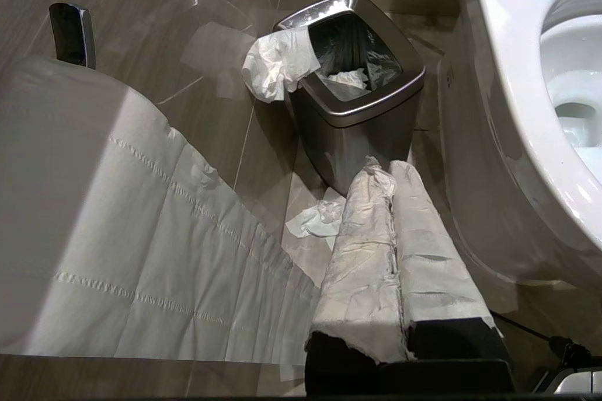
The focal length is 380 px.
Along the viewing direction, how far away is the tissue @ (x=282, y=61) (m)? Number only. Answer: 0.552
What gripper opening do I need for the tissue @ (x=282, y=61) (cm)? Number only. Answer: 10.6
